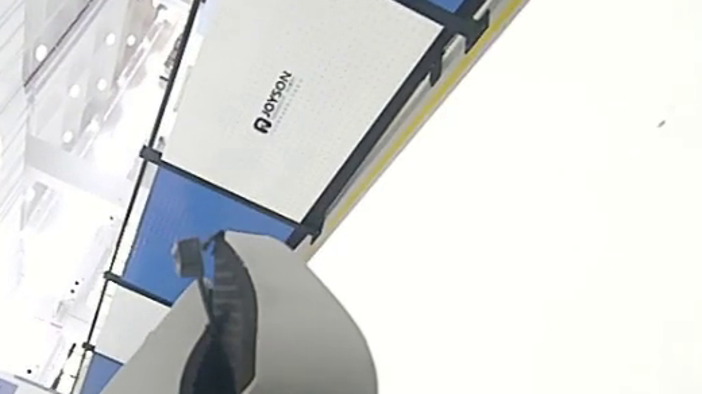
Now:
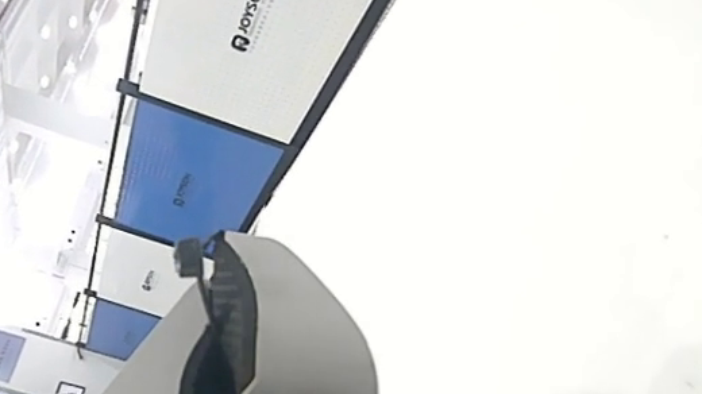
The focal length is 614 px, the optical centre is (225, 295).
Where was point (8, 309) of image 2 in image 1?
[3, 354]
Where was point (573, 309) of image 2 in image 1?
out of view
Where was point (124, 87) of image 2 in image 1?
[147, 153]
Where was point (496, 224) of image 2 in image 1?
[495, 355]
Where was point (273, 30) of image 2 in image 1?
[294, 117]
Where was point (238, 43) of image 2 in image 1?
[260, 125]
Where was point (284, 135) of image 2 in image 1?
[295, 214]
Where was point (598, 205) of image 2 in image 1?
[580, 356]
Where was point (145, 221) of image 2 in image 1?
[151, 282]
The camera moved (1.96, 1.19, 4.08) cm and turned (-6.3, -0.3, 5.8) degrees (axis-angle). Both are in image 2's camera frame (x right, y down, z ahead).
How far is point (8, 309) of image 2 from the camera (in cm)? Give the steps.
In image 1: (3, 354)
Lens distortion: small
Corrected for the turn = (3, 354) rotated by (6.3, 0.3, -5.8) degrees = (12, 308)
Shift in x = 12 − 8 = 4 px, too small to triangulate
Depth ≈ 692.3 cm
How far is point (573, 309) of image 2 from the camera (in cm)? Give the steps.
In image 1: out of view, so can't triangulate
Depth ≈ 18.4 cm
